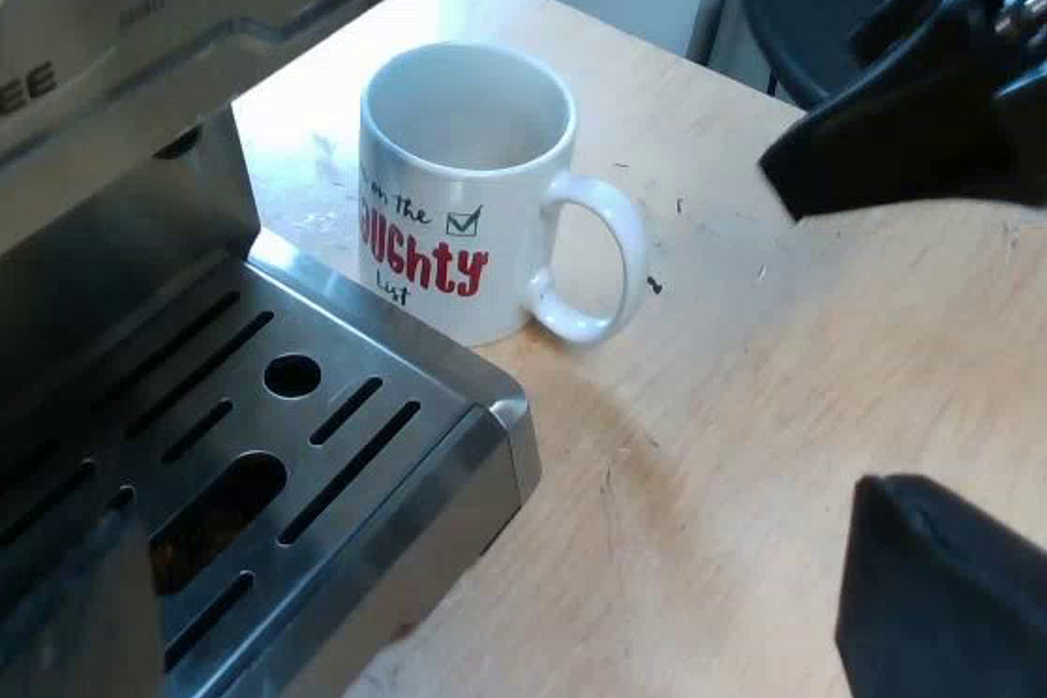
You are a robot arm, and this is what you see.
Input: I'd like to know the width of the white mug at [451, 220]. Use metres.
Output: Looks like 0.098 metres.
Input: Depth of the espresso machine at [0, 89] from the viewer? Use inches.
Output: Close to 6.0 inches.
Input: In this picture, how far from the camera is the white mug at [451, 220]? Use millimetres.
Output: Close to 405 millimetres.
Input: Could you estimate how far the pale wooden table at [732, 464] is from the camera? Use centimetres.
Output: About 43.4 centimetres.
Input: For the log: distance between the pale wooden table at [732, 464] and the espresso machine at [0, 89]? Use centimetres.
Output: Straight line: 33.6 centimetres.
